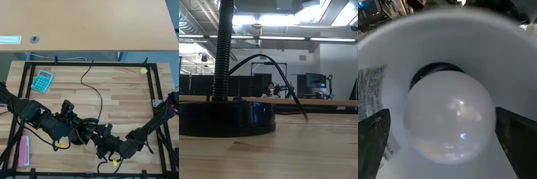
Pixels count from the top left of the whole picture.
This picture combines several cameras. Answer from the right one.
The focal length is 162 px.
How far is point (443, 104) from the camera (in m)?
0.090
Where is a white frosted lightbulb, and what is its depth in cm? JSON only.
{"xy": [449, 119], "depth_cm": 8.9}
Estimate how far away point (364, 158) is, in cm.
7.6
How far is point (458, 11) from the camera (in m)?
0.065
